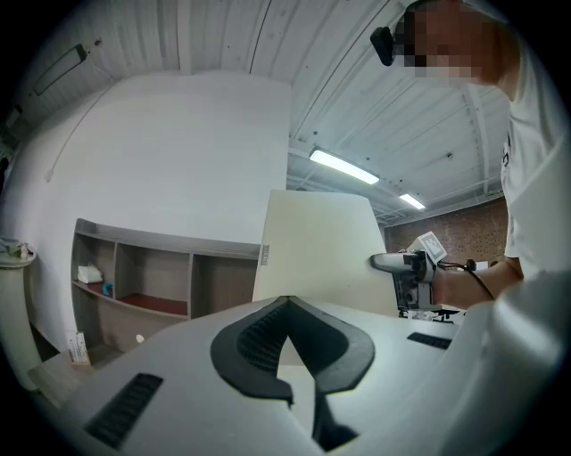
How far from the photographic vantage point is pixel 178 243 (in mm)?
476

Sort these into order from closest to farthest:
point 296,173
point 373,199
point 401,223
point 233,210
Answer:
point 233,210 → point 296,173 → point 373,199 → point 401,223

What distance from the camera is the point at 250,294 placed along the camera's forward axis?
21.02 inches

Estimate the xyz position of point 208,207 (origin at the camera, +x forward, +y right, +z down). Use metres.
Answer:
(0.549, -0.350, -0.089)

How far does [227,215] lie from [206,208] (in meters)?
0.098

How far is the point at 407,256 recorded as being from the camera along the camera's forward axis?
0.202 metres

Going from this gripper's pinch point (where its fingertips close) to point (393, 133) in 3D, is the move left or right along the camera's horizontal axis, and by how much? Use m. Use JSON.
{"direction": "right", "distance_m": 1.477}

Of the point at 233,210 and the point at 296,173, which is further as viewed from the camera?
the point at 296,173

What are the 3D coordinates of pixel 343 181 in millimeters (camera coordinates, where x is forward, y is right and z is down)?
(2689, 1233, -1007)

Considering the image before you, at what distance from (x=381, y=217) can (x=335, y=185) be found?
2650 mm

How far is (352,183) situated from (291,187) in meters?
1.389

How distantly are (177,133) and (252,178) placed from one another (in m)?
0.551

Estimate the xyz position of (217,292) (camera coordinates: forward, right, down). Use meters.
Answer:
(0.491, -0.288, 0.270)

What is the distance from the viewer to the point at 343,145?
69.70 inches

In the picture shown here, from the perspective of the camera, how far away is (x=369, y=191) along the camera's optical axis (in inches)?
115.25

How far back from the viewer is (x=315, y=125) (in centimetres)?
148.8

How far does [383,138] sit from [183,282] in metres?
2.575

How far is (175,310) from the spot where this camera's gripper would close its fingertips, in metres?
0.532

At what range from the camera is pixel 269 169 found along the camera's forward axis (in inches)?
27.28

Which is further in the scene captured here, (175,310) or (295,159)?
(295,159)

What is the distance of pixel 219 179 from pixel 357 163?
93.65 inches

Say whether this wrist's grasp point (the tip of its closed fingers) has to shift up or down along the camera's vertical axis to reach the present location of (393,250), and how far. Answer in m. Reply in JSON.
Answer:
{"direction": "down", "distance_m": 0.790}

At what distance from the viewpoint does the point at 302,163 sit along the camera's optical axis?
227.1 centimetres

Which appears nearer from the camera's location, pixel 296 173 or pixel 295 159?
pixel 295 159

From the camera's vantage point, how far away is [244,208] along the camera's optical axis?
605mm

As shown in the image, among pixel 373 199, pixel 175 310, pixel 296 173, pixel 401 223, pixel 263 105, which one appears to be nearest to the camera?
pixel 175 310

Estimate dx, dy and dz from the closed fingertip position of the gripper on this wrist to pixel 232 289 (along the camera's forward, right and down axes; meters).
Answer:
(0.406, -0.236, 0.206)
